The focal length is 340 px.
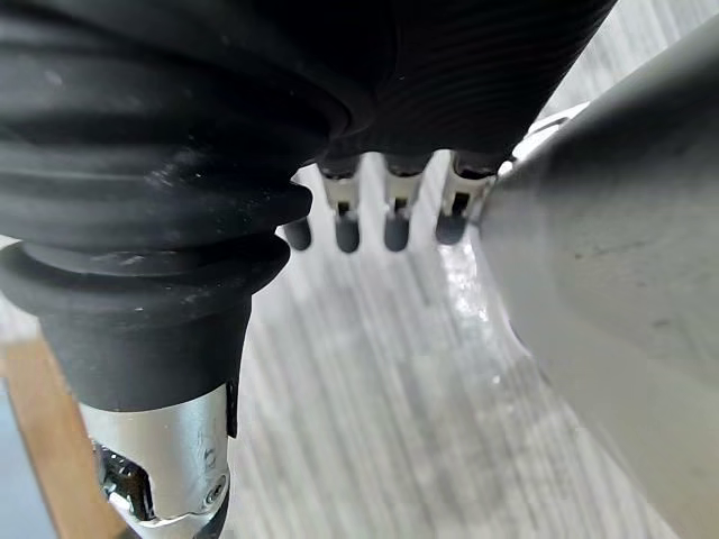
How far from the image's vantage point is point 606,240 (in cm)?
13.8

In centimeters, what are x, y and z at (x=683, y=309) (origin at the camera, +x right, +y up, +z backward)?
(11.0, -0.8, -11.0)

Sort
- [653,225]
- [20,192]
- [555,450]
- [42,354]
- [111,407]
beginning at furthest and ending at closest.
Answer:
[42,354] → [555,450] → [653,225] → [111,407] → [20,192]

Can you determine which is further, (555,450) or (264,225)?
(555,450)

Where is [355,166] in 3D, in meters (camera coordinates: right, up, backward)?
(0.002, 0.044, -0.126)

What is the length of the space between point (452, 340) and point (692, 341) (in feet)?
1.644

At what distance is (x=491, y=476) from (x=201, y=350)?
0.712m

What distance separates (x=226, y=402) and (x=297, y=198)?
4.9 cm

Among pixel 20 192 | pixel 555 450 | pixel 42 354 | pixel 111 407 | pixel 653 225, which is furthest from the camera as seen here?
pixel 42 354

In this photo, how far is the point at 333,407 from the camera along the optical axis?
68.8 cm

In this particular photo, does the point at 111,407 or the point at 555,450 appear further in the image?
the point at 555,450

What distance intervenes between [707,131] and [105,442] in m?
0.166

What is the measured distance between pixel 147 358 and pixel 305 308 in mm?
610

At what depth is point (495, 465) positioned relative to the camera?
615 millimetres

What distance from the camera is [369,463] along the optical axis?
0.687m

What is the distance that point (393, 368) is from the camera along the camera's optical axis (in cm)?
63.9

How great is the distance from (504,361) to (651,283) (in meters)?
0.504

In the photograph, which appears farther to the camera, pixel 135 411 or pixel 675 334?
pixel 675 334

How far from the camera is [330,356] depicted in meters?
0.669

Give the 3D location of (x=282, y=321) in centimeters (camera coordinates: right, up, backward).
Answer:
(-13.6, -7.5, -68.5)

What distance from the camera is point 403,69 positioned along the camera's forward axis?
6.8 centimetres

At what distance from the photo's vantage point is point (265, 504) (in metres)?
0.776

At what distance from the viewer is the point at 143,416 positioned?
0.215 feet
